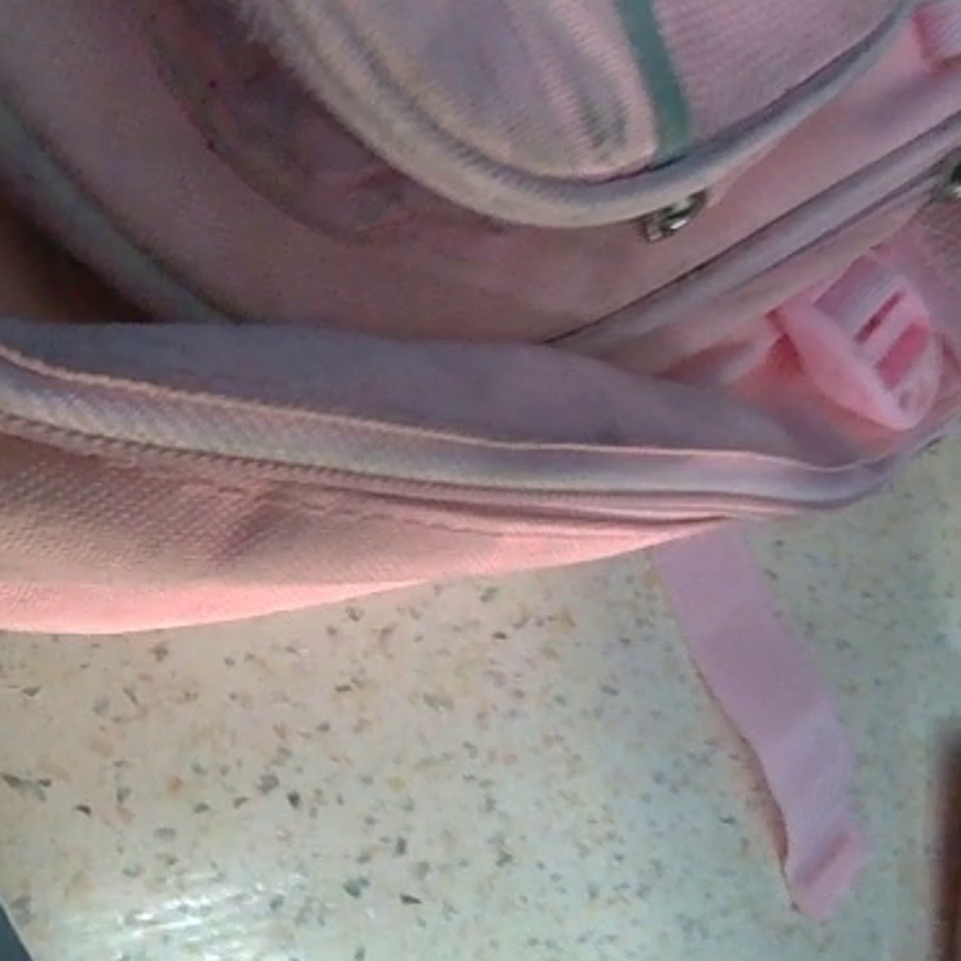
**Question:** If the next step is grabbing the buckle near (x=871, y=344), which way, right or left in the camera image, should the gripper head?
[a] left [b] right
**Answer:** b

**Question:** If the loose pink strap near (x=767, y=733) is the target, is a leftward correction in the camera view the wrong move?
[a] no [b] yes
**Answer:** b

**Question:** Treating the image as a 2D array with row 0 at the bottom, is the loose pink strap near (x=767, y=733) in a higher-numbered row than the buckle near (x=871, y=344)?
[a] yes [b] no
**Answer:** b

